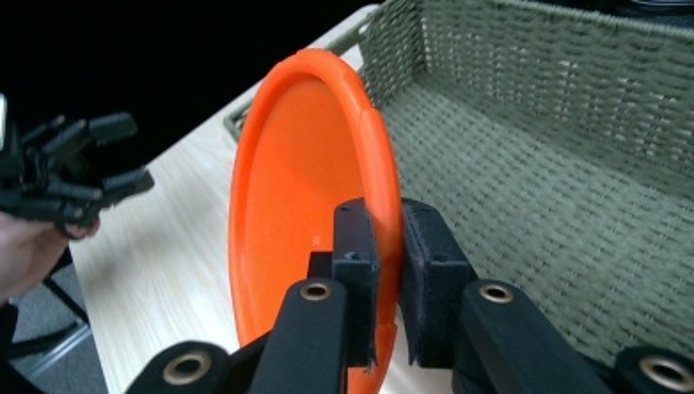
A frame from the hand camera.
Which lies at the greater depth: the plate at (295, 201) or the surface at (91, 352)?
surface at (91, 352)

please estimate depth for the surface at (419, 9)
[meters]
0.431

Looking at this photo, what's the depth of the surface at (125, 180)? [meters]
0.358

